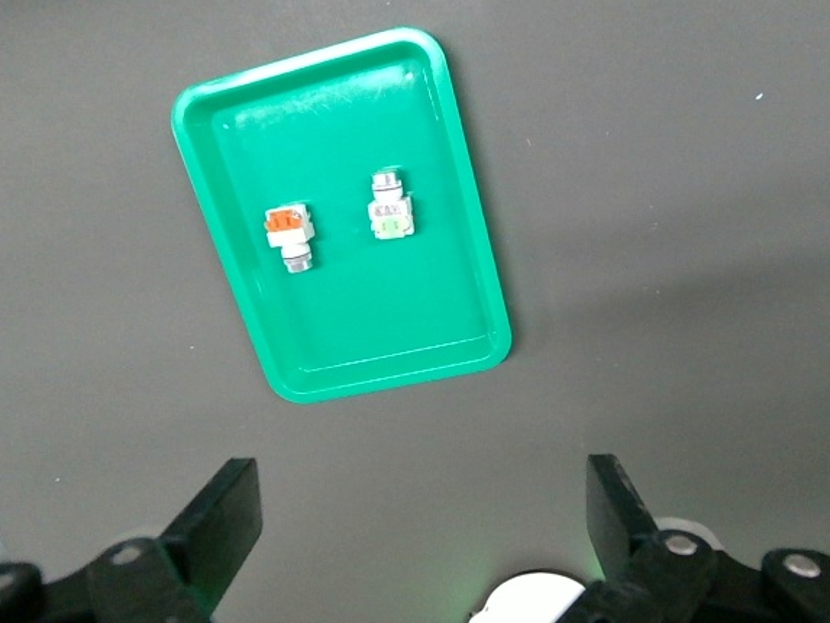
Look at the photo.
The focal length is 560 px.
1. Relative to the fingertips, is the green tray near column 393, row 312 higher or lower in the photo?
In the photo, the green tray near column 393, row 312 appears higher than the fingertips.
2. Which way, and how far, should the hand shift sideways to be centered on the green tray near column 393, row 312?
My estimate is 2.4 in left.
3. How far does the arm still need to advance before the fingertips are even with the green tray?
16.7 in ahead.
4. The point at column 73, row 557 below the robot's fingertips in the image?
Yes.
